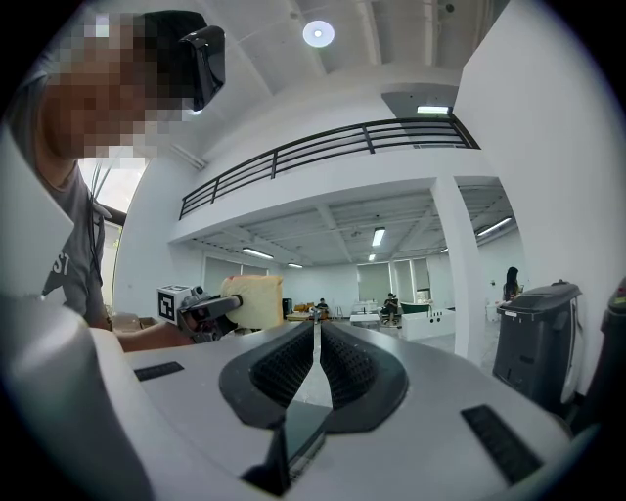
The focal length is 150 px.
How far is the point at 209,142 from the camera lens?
328.8 centimetres

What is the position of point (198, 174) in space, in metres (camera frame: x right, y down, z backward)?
(-3.472, -2.211, -3.443)

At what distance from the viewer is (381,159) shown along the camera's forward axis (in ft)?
4.836

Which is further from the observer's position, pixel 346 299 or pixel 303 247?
pixel 346 299

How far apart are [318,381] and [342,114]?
4.778 m

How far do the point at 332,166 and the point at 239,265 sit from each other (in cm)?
482.4

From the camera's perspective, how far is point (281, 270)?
7.099 meters

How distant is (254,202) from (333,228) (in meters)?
1.462

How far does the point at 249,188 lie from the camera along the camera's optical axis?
2019 mm

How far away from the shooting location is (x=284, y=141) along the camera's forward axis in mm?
2459

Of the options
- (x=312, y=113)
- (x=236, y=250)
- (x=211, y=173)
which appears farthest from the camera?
(x=236, y=250)

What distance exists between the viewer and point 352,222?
115.17 inches

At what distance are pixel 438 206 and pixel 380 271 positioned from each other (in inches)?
195.54

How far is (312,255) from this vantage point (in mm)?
5321

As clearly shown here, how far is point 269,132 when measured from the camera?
2683mm

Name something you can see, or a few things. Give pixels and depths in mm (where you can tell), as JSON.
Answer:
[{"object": "bread", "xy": [254, 299], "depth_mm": 255}, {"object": "black bin", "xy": [537, 333]}]

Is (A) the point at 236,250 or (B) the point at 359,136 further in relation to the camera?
(A) the point at 236,250

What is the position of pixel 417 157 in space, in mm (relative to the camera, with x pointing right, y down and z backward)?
(1180, -1064, -1346)
